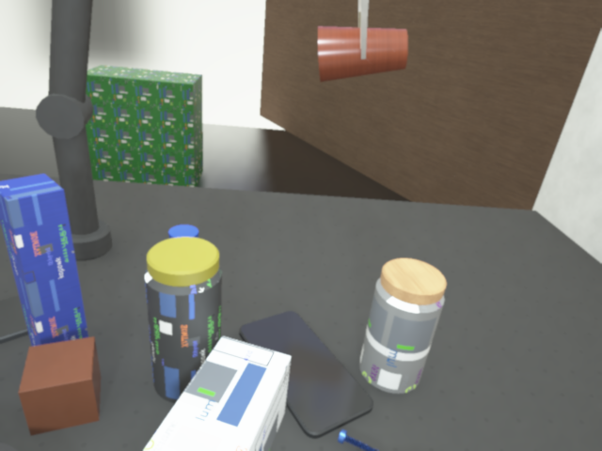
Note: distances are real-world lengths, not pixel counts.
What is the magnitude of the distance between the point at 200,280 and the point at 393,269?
0.594 ft

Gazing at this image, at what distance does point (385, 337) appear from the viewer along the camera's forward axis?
1.346 feet

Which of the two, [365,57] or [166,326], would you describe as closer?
[166,326]

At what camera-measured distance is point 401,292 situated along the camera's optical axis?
15.18 inches

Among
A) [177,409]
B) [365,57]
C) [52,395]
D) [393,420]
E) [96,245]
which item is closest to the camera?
[177,409]

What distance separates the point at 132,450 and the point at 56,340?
5.19 inches

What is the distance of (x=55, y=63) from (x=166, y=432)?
423 millimetres

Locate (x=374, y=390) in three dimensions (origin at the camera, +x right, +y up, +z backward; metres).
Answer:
(0.076, -0.170, -0.442)

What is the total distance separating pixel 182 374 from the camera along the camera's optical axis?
381mm

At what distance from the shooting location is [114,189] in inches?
31.93

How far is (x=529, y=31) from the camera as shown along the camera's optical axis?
234.1cm

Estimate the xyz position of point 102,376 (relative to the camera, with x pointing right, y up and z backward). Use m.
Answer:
(-0.195, -0.149, -0.424)

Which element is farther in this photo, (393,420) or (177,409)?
(393,420)

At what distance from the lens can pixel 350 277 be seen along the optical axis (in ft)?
2.043

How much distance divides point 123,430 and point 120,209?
447 mm

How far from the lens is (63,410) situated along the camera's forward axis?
361 millimetres

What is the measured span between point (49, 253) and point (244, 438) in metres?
0.231

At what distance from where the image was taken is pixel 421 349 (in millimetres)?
411

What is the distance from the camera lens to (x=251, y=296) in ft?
1.840

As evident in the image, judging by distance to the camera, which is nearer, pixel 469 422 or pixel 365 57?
pixel 469 422

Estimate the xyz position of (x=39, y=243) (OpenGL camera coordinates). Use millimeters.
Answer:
(-222, -16, -364)

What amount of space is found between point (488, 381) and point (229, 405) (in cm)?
29.8

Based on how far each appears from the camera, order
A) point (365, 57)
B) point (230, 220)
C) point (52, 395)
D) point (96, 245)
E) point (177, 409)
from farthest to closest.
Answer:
point (230, 220) → point (96, 245) → point (365, 57) → point (52, 395) → point (177, 409)
